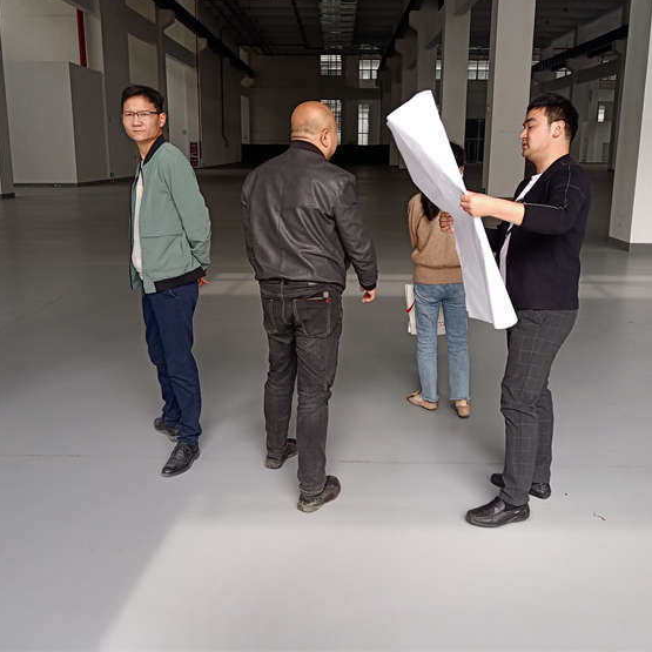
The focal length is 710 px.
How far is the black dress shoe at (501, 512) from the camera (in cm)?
297.8
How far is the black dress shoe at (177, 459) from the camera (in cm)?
346.3
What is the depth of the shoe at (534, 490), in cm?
325.3
